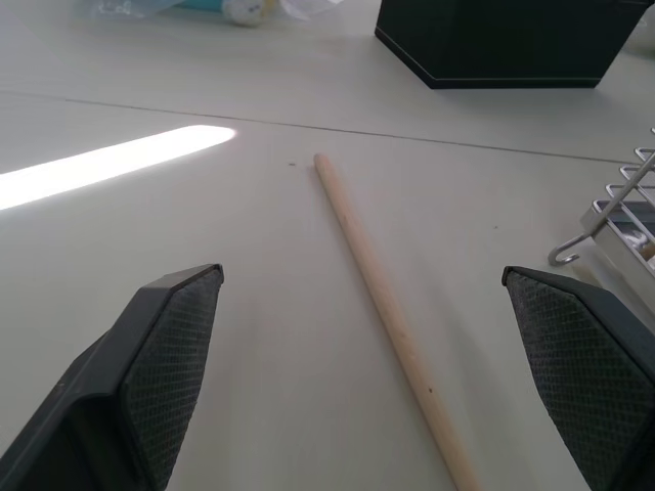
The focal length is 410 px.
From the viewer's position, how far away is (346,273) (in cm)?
17.5

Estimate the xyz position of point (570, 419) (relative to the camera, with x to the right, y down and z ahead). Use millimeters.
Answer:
(45, 33, 74)

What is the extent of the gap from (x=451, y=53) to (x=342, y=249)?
218mm

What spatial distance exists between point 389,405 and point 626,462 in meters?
0.08

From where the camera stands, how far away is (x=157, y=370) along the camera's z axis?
6.5 centimetres

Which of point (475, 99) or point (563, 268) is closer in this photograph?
point (563, 268)

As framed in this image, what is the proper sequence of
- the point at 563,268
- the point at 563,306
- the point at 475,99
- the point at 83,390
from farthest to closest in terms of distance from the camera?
the point at 475,99, the point at 563,268, the point at 563,306, the point at 83,390

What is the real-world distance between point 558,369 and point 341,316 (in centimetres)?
9.0

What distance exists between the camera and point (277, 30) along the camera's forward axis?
37.5cm

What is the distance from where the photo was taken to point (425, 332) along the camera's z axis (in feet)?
0.52

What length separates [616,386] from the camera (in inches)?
2.47

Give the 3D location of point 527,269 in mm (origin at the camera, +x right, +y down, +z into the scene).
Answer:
(48, 6, 97)

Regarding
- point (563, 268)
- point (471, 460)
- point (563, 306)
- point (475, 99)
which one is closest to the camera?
point (563, 306)

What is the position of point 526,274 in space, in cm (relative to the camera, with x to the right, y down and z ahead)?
(4.7, 0.7, 9.5)

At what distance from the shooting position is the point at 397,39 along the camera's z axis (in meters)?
0.37

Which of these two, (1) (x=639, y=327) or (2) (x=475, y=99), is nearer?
(1) (x=639, y=327)

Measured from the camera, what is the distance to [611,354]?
0.06m

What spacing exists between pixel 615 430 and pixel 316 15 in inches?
15.86

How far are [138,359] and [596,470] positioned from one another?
0.08 meters

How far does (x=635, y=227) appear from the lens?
0.573 ft

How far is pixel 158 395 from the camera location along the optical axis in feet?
0.22

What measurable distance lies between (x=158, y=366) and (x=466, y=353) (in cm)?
12.1

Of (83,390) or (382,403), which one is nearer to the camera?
(83,390)
